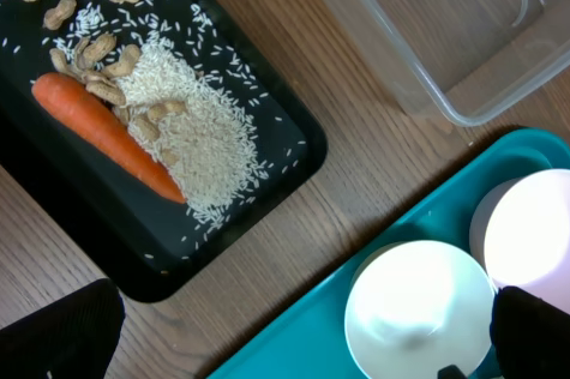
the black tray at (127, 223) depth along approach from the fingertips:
187mm
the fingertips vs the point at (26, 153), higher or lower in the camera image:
lower
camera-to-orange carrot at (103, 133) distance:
285mm
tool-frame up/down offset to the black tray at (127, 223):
down by 108mm
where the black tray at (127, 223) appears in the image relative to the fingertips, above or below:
above
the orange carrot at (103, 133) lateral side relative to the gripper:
left
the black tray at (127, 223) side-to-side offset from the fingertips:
left by 144mm
